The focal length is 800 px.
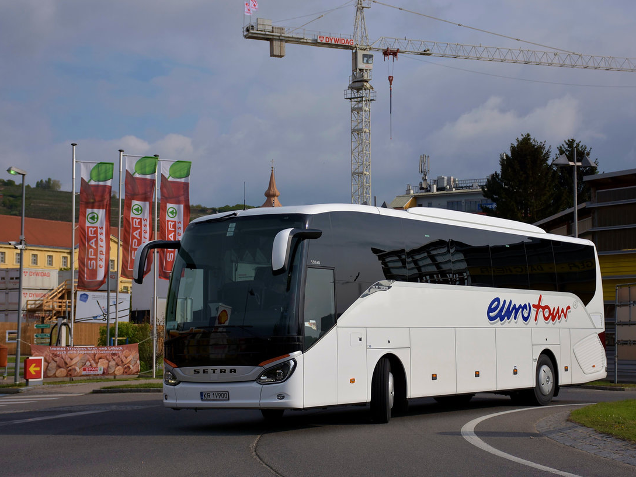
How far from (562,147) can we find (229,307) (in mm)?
60987

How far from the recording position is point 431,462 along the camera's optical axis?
891 cm

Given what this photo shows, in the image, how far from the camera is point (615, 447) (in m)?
9.92

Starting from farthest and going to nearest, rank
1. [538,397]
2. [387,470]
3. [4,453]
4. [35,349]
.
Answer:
[35,349], [538,397], [4,453], [387,470]

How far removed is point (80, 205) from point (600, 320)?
21090 mm

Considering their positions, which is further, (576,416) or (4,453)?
(576,416)

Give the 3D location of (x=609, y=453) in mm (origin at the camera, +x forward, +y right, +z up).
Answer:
(9509, 3475, -2570)

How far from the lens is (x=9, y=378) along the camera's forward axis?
3205 cm

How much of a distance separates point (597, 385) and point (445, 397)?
7.62 meters

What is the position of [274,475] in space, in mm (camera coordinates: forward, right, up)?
(8079, -444, -2401)

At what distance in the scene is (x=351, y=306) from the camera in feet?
40.8

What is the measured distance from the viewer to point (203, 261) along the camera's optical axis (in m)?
12.4

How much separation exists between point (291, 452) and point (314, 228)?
3744 mm

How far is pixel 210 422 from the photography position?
45.8ft

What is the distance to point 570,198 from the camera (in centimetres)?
6590

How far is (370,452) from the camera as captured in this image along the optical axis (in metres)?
9.63

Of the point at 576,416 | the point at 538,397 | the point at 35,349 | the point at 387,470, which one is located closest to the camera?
the point at 387,470

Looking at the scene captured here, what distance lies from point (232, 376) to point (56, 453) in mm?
2705

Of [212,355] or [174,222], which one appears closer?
[212,355]

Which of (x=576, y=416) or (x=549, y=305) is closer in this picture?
(x=576, y=416)

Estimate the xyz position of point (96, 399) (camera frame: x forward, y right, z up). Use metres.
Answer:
(21.57, -6.00, -4.36)

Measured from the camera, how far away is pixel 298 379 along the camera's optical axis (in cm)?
1141

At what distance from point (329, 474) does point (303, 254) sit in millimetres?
4294
